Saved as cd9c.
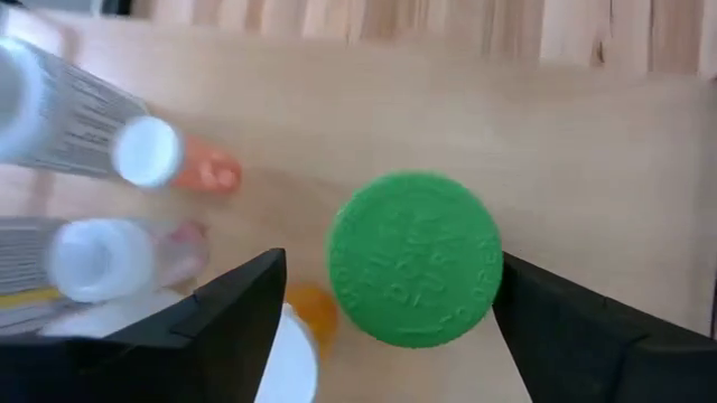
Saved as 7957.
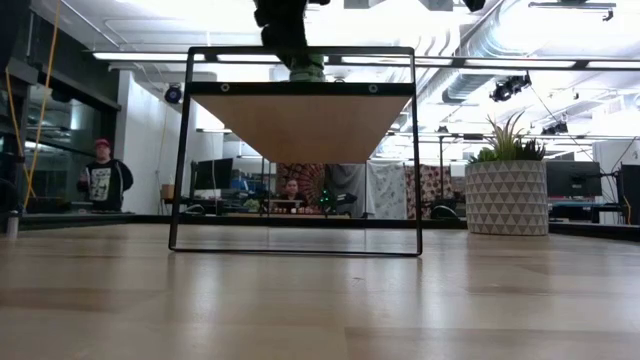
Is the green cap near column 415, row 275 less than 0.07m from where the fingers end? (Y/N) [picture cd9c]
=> Y.
